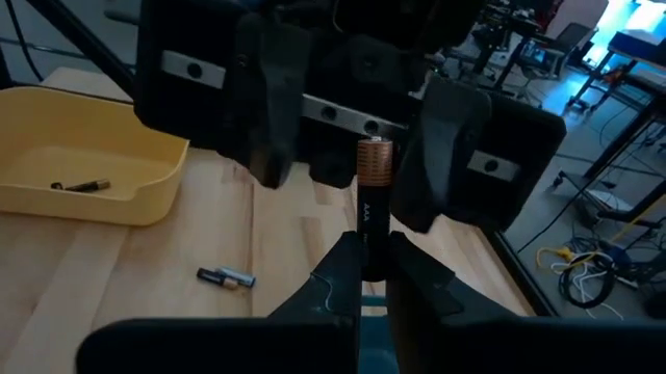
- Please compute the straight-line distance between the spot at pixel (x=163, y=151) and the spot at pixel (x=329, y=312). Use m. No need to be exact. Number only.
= 0.46
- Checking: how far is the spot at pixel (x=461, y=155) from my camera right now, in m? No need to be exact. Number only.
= 0.14
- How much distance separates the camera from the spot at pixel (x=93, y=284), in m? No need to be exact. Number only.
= 0.32
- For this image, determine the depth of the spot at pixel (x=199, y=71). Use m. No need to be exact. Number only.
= 0.14
